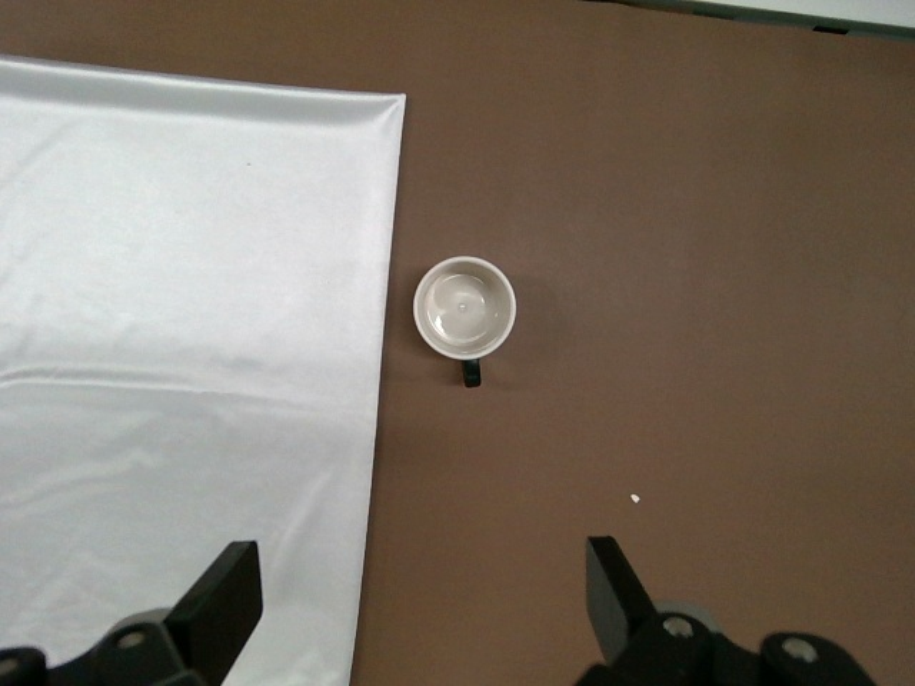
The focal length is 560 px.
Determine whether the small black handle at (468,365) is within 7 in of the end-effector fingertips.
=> Nope.
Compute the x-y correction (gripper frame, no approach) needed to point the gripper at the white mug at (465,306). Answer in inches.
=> Right by 0.8 in; up by 2.0 in.
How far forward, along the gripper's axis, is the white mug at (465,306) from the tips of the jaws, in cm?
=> 43.9 cm.
